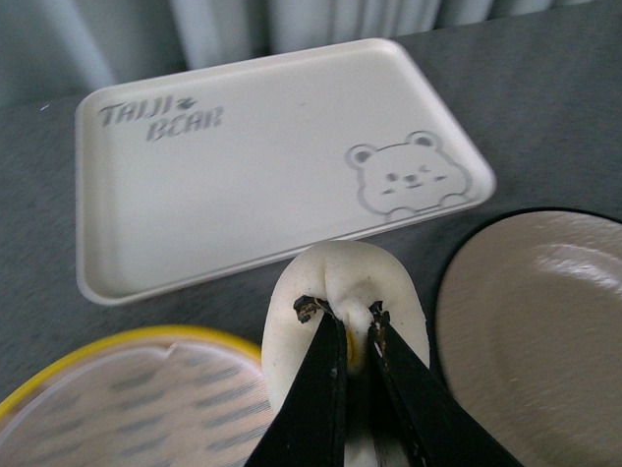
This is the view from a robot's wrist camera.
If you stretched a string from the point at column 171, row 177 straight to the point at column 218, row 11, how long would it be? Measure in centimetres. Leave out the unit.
20.1

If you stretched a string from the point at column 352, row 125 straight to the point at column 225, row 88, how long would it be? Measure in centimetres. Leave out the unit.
16.5

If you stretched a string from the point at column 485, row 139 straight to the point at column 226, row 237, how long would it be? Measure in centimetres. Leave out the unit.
29.1

